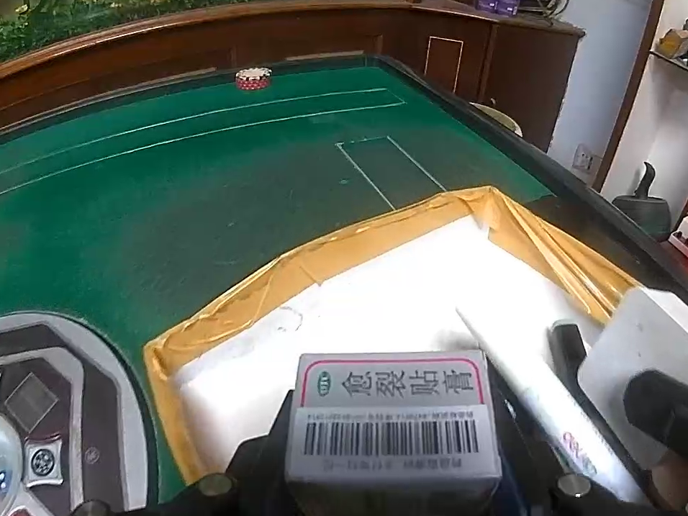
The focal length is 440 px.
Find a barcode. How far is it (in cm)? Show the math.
Location: (393, 430)
Endpoints: (304, 439), (477, 437)
Size in the image = sqrt((477 - 304)^2 + (439 - 437)^2) = 173 px
Real size ≈ 3.9 cm
Distance from the camera = focal length * real size / size in the image = 440 * 3.9 / 173 = 9.9 cm
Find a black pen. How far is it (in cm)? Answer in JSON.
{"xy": [568, 347], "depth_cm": 19.7}
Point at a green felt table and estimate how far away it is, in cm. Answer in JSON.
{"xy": [111, 199], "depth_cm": 27.6}
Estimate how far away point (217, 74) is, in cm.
44.6
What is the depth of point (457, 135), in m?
0.392
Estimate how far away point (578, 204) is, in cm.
31.5
